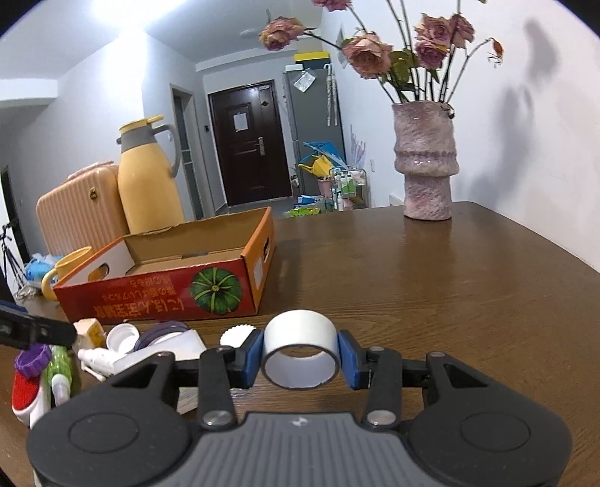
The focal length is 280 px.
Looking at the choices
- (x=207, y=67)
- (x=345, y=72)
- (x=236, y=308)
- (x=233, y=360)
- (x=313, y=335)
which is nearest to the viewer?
(x=233, y=360)

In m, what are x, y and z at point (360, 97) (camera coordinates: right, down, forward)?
(0.430, -1.259, 1.716)

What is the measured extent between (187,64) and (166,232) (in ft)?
14.404

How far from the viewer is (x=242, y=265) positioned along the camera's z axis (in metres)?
0.277

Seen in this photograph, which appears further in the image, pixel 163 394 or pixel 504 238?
pixel 504 238

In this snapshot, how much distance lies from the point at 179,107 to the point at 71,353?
414.0 centimetres

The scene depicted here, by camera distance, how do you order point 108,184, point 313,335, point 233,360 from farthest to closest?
point 108,184 > point 313,335 > point 233,360

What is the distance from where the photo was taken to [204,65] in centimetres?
350.8

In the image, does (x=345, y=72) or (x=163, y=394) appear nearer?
(x=163, y=394)

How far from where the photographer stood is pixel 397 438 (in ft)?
0.159

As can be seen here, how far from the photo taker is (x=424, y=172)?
466mm

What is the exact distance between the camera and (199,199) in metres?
3.962

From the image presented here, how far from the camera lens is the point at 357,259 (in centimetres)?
40.2

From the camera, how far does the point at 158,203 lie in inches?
21.27

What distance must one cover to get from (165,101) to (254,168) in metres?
2.074

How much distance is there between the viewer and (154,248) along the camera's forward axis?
511 mm

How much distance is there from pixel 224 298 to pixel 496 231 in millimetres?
481

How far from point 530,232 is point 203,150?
14.313 feet

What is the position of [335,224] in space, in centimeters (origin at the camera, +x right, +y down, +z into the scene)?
(7.1, -9.6, 56.9)

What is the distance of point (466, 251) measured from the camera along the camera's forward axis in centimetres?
37.4

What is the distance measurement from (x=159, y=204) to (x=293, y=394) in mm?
516

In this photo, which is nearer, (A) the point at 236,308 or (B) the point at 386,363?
(B) the point at 386,363

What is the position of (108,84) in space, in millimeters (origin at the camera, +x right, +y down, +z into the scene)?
(-2106, -2040, 1969)
